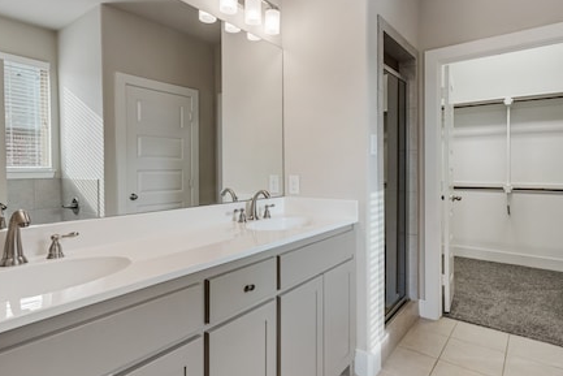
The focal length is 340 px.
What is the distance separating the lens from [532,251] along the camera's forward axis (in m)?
3.87

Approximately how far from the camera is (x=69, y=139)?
136 cm

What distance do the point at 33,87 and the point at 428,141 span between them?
244 centimetres

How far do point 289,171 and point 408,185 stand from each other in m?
1.05

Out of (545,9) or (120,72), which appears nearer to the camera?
(120,72)

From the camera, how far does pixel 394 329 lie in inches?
92.4

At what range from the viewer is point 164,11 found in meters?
1.64

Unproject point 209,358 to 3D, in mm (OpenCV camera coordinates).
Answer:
(-229, 548, 1166)

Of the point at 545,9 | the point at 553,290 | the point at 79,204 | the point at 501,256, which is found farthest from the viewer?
the point at 501,256

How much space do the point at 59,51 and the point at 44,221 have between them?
2.10 feet

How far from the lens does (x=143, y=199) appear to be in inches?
63.1

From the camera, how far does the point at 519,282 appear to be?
3.42 metres

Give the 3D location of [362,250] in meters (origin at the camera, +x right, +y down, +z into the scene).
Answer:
(0.47, 0.35, 2.01)

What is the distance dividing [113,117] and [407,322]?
7.65ft

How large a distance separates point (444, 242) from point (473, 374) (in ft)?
3.07

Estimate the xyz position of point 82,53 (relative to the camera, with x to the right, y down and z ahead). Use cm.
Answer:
(-80, -54, 138)

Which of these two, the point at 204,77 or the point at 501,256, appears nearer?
the point at 204,77

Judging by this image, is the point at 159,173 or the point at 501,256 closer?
the point at 159,173

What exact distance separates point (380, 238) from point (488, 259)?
284 centimetres

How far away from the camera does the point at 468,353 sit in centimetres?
225

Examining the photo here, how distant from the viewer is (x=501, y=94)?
3782 millimetres

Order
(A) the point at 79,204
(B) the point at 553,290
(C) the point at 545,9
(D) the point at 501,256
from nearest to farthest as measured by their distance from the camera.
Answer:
(A) the point at 79,204 → (C) the point at 545,9 → (B) the point at 553,290 → (D) the point at 501,256

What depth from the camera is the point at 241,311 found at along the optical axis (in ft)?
4.19
